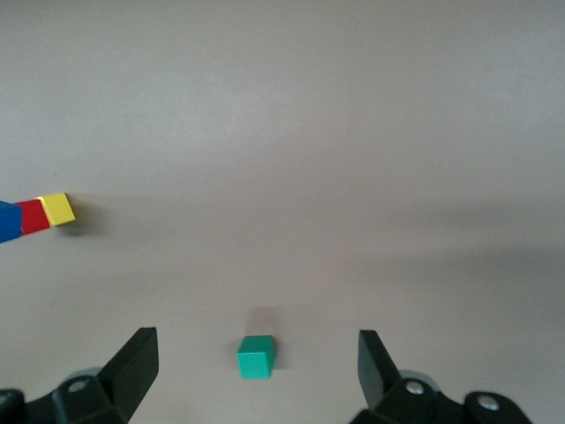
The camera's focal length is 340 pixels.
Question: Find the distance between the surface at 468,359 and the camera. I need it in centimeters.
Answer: 54.0 cm

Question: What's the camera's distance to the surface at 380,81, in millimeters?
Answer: 474 mm

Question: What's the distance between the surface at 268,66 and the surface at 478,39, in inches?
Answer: 11.2 in

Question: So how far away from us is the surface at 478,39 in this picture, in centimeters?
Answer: 44.6 cm

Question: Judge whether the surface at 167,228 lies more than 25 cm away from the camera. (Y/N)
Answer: Y

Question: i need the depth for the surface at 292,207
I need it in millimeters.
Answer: 530 mm

